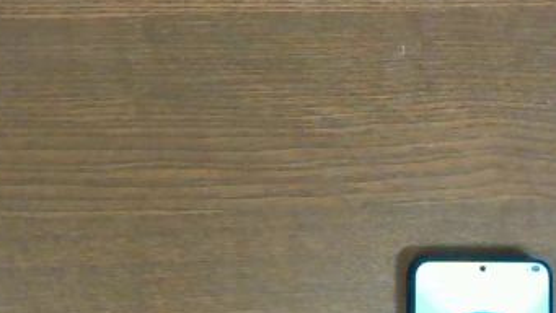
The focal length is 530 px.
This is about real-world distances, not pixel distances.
How far off is point (398,279) from point (418,69)? Spell it out.
one hundred sixteen millimetres
Need depth of point (129,255) from the camera. Spell it out.
two hundred sixty-seven millimetres
Please report the distance between the lens and point (15,216). Spell it out.
two hundred sixty-one millimetres
What distance is point (460,155) from the camera at? Spell it out.
two hundred ninety-nine millimetres
From where this photo was taken, how far away is point (398,279)? Spell it out.
two hundred eighty-five millimetres
